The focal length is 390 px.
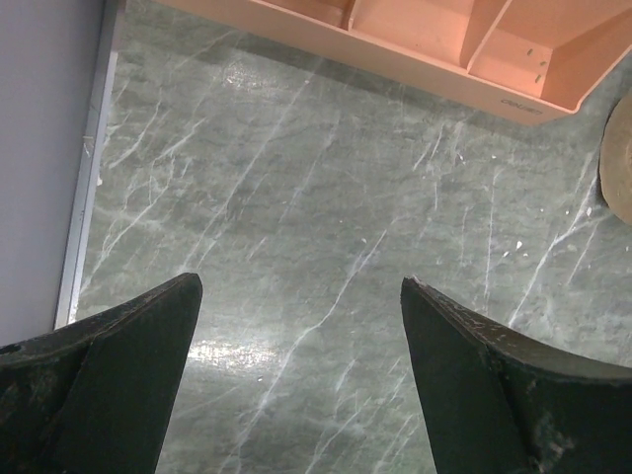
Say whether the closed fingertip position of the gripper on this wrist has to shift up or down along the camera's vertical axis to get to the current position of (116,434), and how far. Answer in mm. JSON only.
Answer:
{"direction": "down", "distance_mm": 25}

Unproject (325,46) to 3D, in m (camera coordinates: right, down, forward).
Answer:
(0.007, -0.126, 0.252)

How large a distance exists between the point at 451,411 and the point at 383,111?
0.224 meters

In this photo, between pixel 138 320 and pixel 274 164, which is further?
pixel 274 164

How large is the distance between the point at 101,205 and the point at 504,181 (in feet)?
0.957

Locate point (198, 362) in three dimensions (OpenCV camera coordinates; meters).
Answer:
(-0.082, 0.087, 0.272)

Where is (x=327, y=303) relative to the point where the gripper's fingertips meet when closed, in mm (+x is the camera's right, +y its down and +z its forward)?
(8, 28, 134)

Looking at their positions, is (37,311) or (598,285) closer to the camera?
(37,311)

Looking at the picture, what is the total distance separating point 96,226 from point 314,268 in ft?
0.492

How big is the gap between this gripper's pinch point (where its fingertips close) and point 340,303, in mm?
139

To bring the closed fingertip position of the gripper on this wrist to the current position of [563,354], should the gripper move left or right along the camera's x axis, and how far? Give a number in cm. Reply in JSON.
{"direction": "right", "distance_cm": 5.2}

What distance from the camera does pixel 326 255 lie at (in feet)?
0.919

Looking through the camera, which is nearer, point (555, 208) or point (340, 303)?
point (340, 303)

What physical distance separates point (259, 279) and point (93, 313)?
0.373ft

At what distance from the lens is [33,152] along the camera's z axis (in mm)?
228

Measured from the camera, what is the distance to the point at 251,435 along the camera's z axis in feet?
0.924

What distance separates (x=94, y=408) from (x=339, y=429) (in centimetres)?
25.0

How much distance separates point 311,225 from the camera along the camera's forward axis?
27.7cm

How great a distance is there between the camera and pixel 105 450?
3.19 inches

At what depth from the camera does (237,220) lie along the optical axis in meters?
0.269

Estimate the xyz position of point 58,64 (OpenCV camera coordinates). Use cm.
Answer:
(-15.8, -10.8, 23.6)

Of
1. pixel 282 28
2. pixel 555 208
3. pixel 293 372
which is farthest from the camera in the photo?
pixel 555 208

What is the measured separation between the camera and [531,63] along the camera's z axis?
0.290m

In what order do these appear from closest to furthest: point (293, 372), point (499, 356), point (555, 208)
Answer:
point (499, 356) < point (293, 372) < point (555, 208)

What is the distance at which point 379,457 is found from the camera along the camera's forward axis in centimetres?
29.9

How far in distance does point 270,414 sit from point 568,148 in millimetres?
309

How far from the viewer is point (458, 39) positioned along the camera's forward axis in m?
0.253
